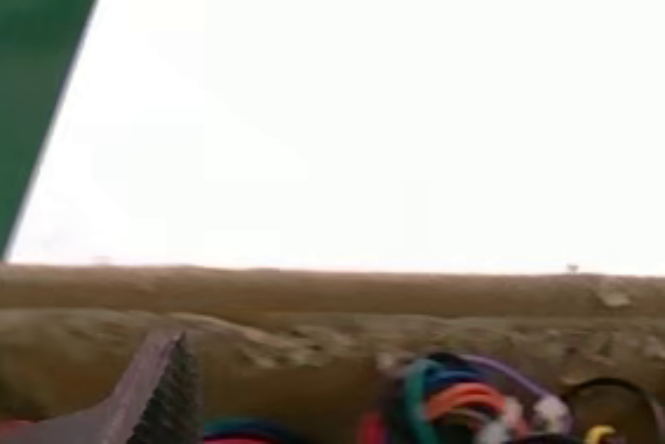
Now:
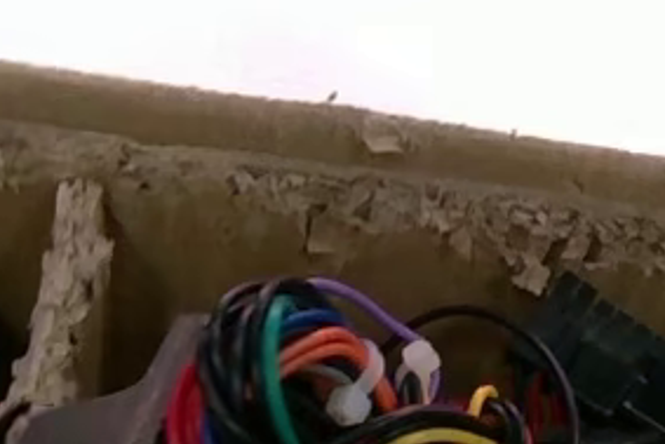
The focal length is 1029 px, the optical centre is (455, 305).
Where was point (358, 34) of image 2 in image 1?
[507, 179]
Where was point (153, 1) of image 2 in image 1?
[330, 174]
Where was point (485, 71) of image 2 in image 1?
[624, 198]
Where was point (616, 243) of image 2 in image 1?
out of view
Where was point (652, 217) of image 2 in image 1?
out of view
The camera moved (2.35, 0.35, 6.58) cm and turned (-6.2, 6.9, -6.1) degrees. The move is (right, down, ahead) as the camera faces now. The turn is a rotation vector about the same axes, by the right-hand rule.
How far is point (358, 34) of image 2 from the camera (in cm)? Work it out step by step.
In image 1: (507, 179)
Lens distortion: small
Without the rotation = (507, 179) rotated by (6.2, -6.9, 6.1) degrees = (402, 64)
Disparity in x = 402 - 358 = 44 px
Pixels from centre = 402 - 455 = -53 px
Depth = (focal length · move right - pixels from centre · move ahead) / disparity = (1029 · 2.35 - (-53) · 6.58) / 44 = (2418.15 - (-348.74)) / 44 = 2766.89 / 44 = 62.9 cm
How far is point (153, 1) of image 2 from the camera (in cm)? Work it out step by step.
In image 1: (330, 174)
Lens distortion: small
Without the rotation = (330, 174) rotated by (6.2, -6.9, 6.1) degrees = (219, 35)
Disparity in x = 219 - 153 = 66 px
Pixels from centre = 219 - 455 = -236 px
Depth = (focal length · move right - pixels from centre · move ahead) / disparity = (1029 · 2.35 - (-236) · 6.58) / 66 = (2418.15 - (-1552.88)) / 66 = 3971.03 / 66 = 60.2 cm
